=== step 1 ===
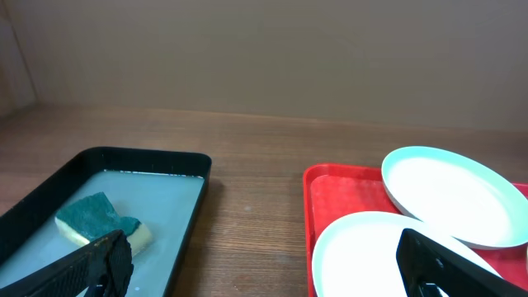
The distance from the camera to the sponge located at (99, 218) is 0.283 meters.
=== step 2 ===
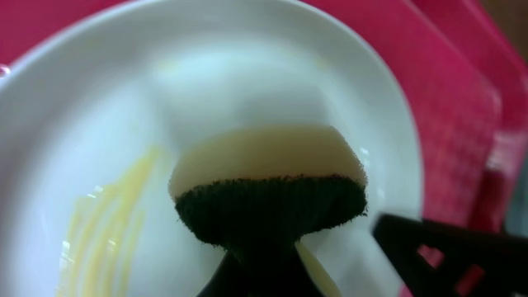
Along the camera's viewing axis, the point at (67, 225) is 0.087 meters out.
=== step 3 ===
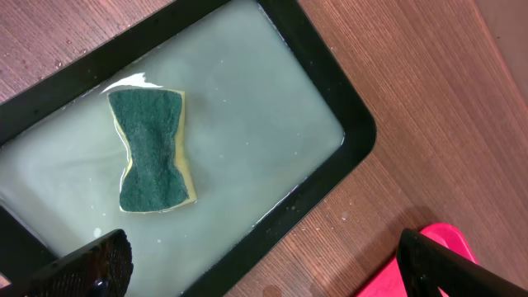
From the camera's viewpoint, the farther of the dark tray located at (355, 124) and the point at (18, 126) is the dark tray located at (355, 124).
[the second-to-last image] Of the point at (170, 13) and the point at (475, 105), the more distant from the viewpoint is the point at (475, 105).
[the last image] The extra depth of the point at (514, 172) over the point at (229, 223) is 0.122 meters.
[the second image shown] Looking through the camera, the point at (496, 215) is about 0.214 meters away.
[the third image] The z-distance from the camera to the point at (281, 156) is 0.250 meters.
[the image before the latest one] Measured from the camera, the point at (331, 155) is 0.135 meters away.
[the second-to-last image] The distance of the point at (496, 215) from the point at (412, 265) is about 0.141 meters.
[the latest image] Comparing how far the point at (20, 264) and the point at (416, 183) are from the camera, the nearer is the point at (20, 264).
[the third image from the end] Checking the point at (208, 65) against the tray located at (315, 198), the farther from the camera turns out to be the point at (208, 65).
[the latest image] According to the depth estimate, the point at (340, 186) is 0.274 meters from the camera.
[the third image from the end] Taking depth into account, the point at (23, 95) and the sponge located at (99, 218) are 0.516 meters apart.
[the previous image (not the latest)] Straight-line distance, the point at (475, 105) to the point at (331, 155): 0.138 meters.
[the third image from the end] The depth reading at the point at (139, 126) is 0.533 meters.
